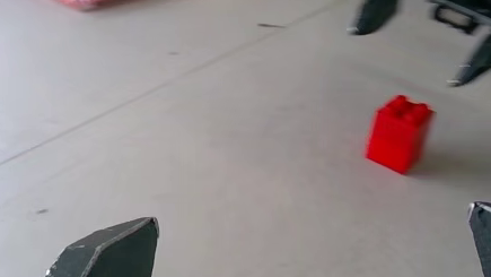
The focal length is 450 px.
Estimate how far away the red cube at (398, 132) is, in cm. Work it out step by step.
True size ≈ 4.6 cm
Opposite edges: (387, 166), (409, 101)
Size in the image = √((409 − 387)² + (166 − 101)²) = 69 px
Distance = focal length × true size ÷ size in the image = 450 × 4.6 ÷ 69 = 30.0 cm
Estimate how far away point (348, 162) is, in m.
0.314
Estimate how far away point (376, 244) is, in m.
0.252
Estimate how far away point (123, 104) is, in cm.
36.3
